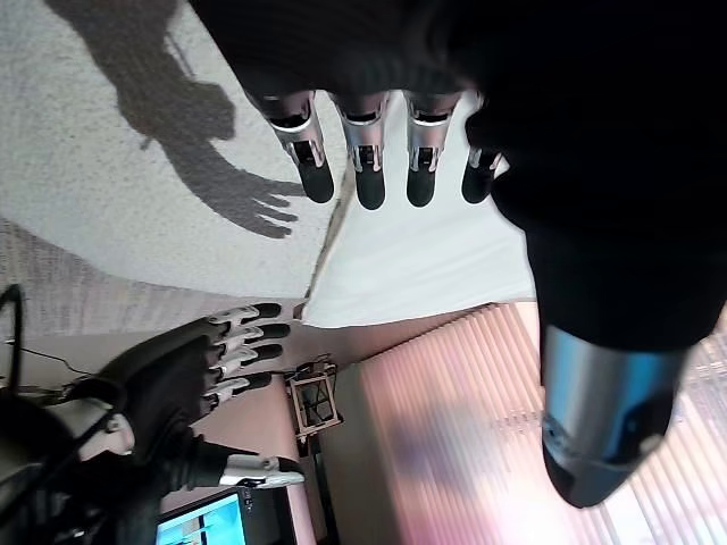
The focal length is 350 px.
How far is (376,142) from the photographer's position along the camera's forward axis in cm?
14.9

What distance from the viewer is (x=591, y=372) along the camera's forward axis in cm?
6.5

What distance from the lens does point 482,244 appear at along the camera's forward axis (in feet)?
1.497

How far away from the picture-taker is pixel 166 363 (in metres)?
0.242

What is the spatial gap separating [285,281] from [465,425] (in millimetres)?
1437

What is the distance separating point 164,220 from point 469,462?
5.378 feet

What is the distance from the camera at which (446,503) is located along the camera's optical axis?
5.451ft

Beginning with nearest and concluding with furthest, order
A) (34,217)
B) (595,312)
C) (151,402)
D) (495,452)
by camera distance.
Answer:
(595,312) → (151,402) → (34,217) → (495,452)

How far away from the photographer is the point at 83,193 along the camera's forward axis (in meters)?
0.364

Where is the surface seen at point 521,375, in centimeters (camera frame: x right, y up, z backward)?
(64.6, -35.2, -153.5)

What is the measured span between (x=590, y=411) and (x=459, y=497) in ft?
6.033

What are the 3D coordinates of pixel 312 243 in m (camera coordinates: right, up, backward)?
(-0.075, 0.064, -0.457)

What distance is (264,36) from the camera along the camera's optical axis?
2.63 inches

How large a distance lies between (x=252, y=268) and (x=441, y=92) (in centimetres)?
44.6

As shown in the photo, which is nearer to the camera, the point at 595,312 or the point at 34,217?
the point at 595,312

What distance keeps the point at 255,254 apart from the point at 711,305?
0.462 metres

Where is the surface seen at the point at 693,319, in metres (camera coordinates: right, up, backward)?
(0.049, -0.004, -0.054)

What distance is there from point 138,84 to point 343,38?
12.59 inches

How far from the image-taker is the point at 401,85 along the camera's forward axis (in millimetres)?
75

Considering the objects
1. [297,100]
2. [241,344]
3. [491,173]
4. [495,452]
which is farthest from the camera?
[495,452]

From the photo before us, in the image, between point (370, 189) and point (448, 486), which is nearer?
point (370, 189)

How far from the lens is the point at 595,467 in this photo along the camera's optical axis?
0.242 ft
